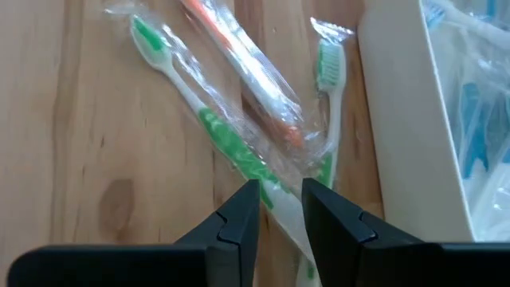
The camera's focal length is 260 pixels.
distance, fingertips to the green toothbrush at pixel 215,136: 5 centimetres
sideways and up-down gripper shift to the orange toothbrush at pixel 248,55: 2 centimetres left, then 5 centimetres up
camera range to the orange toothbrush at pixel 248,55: 15 centimetres
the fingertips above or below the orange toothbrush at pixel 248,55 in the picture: below
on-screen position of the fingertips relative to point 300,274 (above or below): above
